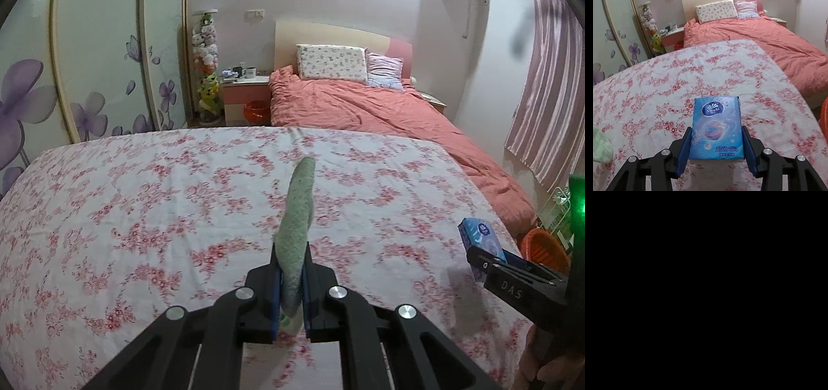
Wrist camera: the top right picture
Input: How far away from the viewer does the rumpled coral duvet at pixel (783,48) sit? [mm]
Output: 817
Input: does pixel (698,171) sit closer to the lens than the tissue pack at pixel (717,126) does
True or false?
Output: false
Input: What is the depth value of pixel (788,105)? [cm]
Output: 16.1
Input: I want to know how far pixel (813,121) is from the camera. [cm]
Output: 13.1
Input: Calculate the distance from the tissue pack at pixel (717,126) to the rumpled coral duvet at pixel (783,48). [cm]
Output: 104.6
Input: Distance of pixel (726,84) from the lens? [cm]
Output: 21.4
